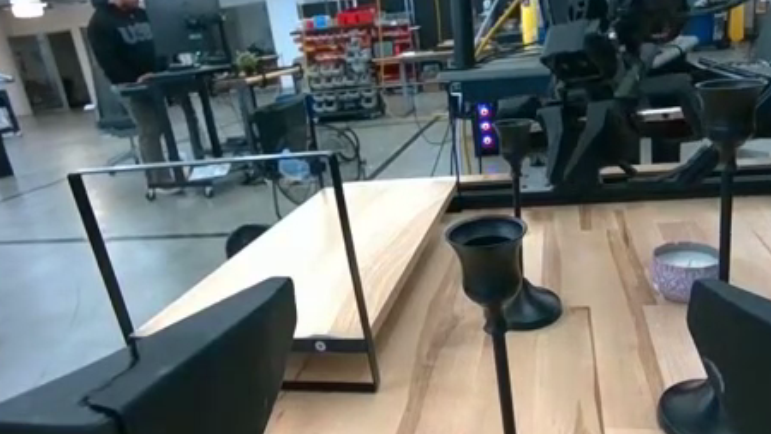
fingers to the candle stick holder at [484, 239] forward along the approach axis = 13.6 centimeters.
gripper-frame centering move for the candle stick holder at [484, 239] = Right by 0.7 centimeters; down by 4.5 centimeters.
